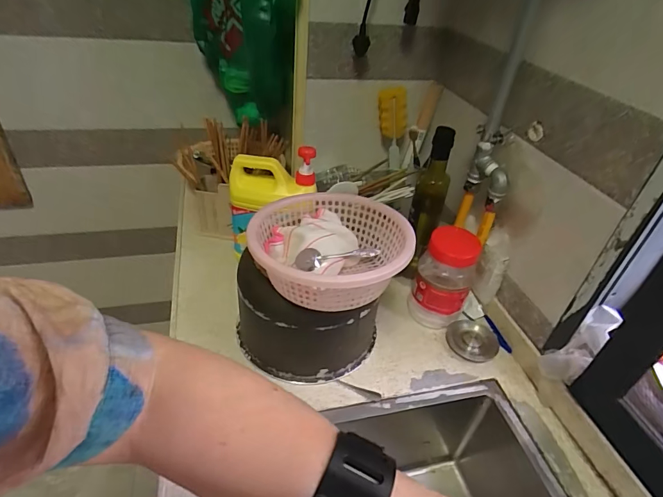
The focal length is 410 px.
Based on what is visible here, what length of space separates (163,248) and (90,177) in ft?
0.89

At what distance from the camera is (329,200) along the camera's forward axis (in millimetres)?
595

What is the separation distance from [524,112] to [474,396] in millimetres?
428

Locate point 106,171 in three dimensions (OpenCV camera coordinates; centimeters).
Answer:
(-55.7, -19.0, 101.5)

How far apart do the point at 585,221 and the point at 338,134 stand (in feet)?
1.78

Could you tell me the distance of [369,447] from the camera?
0.23 m

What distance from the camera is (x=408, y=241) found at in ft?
1.65

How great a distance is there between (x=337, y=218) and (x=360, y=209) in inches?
1.48

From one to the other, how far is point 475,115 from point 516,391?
0.47 metres

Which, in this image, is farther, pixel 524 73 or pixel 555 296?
pixel 555 296

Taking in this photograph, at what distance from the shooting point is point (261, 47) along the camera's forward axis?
71.9 centimetres

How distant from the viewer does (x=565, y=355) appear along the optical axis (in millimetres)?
568

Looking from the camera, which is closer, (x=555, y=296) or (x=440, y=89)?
(x=555, y=296)

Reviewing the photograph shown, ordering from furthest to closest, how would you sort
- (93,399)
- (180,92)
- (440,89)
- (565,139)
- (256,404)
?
1. (180,92)
2. (440,89)
3. (565,139)
4. (256,404)
5. (93,399)

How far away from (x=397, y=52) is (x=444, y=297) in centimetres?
47.5

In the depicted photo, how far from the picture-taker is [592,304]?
534 millimetres

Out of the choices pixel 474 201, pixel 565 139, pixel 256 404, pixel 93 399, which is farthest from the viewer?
pixel 474 201

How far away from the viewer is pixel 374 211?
578mm

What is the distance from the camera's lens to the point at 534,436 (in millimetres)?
567

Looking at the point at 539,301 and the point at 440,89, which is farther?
the point at 440,89

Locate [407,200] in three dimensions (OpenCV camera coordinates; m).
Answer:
(0.142, -0.091, 0.767)

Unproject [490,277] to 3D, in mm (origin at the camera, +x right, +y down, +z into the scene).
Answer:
(263, 48, 676)

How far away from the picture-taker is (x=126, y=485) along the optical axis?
115.6 cm
